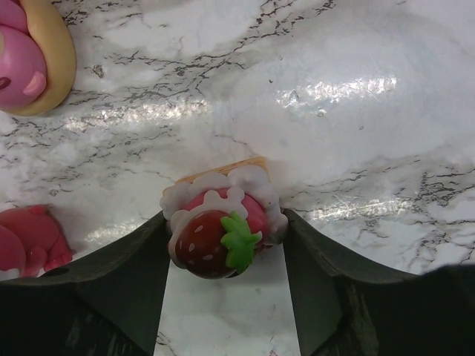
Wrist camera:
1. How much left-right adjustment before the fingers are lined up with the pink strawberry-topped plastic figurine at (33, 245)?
left: 9.4 centimetres
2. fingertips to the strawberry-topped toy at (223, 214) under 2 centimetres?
no
